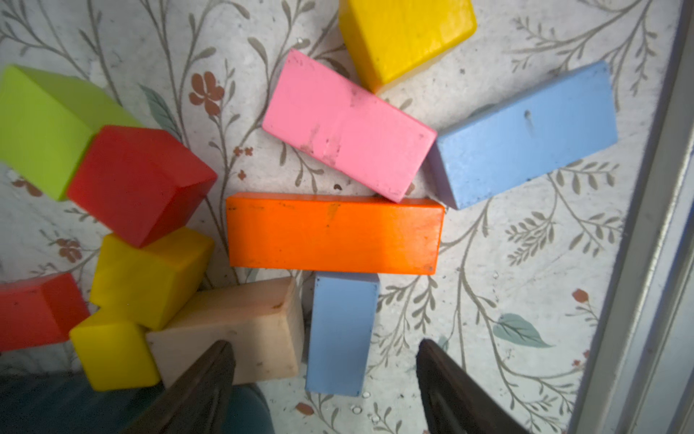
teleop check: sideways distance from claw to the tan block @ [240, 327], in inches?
Left 1.3in
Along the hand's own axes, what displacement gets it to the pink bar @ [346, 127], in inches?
Right 0.2in, then up 2.9in, then forward 1.3in
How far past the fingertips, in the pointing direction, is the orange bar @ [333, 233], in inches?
Approx. 1.0in
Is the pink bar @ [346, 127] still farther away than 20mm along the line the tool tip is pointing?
Yes
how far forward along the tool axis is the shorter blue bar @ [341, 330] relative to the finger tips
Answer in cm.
Approx. 1.6cm
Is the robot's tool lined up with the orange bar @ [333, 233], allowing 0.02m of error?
No
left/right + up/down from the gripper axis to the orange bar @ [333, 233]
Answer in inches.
Right 0.1in, then up 1.4in
